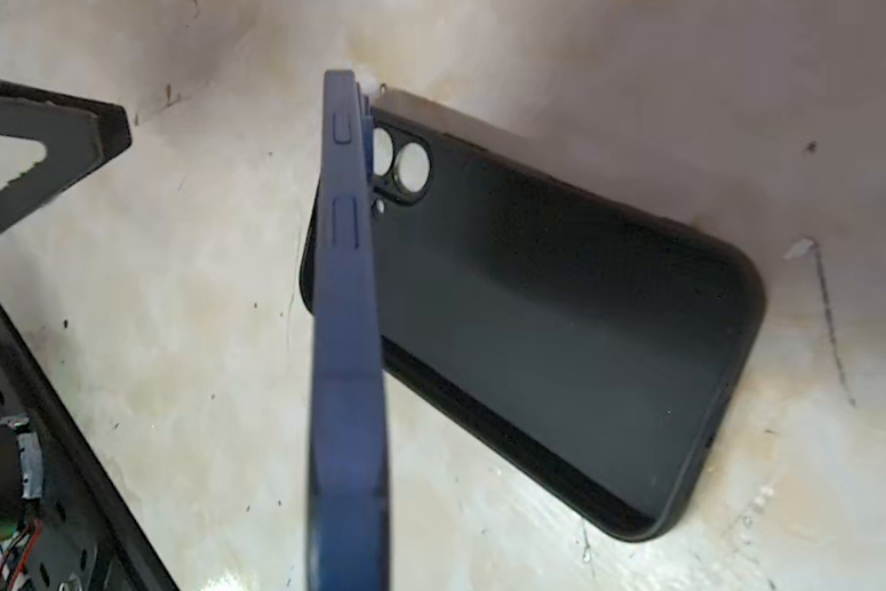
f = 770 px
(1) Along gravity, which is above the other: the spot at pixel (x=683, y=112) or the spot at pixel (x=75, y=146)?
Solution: spot at pixel (x=75, y=146)
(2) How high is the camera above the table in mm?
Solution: 191
